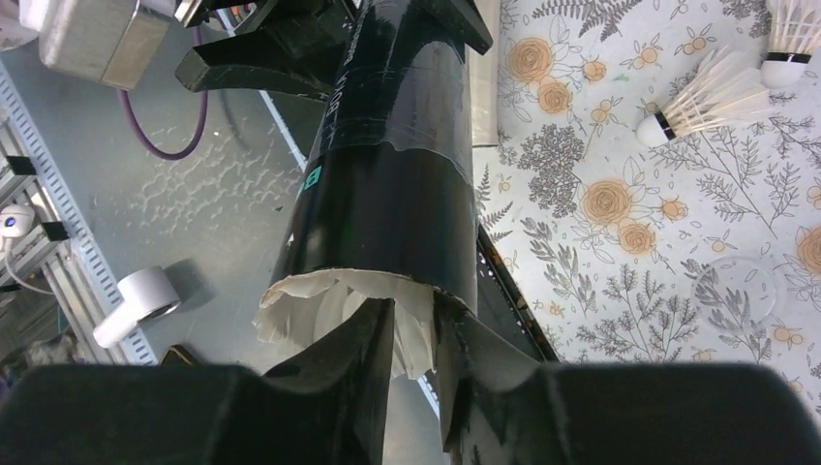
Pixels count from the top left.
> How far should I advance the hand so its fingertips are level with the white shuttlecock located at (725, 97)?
0.196 m
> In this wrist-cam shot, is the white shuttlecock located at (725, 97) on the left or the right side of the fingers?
right
